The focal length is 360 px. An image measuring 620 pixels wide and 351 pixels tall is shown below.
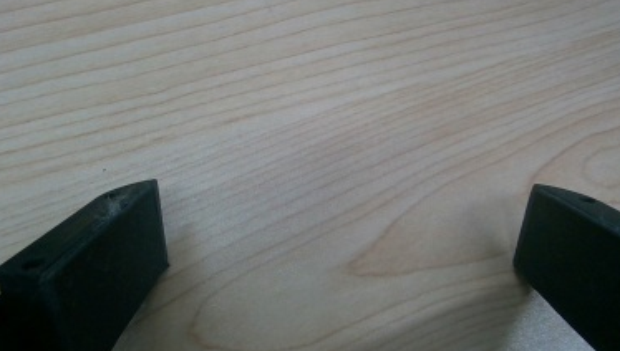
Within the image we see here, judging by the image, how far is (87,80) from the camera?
0.12 metres

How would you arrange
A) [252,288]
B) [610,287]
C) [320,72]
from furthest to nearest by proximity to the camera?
[320,72] → [252,288] → [610,287]

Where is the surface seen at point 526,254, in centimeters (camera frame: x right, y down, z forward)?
(4.9, 1.8, 8.1)

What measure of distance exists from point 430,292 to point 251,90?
0.08 m

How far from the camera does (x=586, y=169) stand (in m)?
0.11

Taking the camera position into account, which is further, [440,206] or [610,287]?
[440,206]

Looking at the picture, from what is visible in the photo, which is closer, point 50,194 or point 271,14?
point 50,194

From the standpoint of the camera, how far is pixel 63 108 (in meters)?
0.12

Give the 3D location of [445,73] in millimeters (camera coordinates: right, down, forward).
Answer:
(46, -35, 124)

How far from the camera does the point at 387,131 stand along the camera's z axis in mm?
113

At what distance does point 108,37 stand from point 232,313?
0.11m

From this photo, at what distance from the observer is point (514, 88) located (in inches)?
4.80

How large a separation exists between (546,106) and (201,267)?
11.9 cm

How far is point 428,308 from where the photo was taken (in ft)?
0.30

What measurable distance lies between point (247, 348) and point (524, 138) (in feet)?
0.34

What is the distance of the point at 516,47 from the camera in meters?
0.13

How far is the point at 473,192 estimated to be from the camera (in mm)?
105

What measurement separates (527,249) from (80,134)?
5.04 inches

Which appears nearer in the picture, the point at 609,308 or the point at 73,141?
the point at 609,308

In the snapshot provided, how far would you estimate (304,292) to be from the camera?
9.1 centimetres

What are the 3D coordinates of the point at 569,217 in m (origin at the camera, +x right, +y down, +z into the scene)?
(0.051, 0.008, 0.071)

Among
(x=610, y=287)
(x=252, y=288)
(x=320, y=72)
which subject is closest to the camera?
(x=610, y=287)

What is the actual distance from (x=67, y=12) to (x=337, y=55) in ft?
0.34
